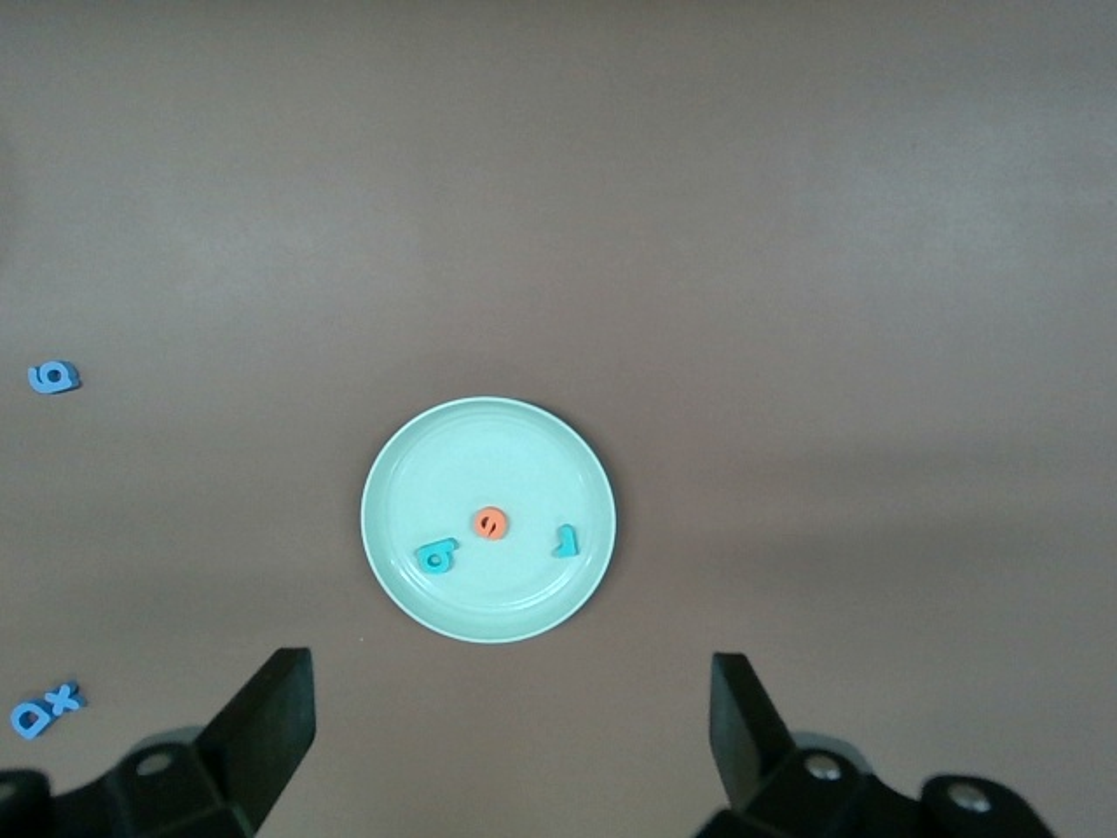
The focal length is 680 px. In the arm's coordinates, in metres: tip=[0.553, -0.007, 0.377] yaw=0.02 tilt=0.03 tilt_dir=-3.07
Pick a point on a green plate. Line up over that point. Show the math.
Green plate: at (402, 470)
Going straight down, the gripper lands at: (558, 442)
Offset right in the picture ≈ -0.124 m
Offset up in the picture ≈ -0.023 m
Picture right, in the arm's axes = (cos(yaw), sin(yaw)) = (cos(0.02), sin(0.02)) = (1.000, 0.020)
Picture up, in the arm's axes = (-sin(yaw), cos(yaw)) = (-0.020, 1.000)
Move = offset right × picture right + offset up × picture up = -0.124 × (1.000, 0.020) + (-0.023) × (-0.020, 1.000) = (-0.124, -0.025) m
Goal = tip + move = (0.553, -0.007) + (-0.124, -0.025) = (0.429, -0.032) m
Distance to move = √((-0.124)² + (-0.025)²) = 0.126 m
Lined up to begin with (within 0.02 m)? 0.126 ≥ 0.02, so no
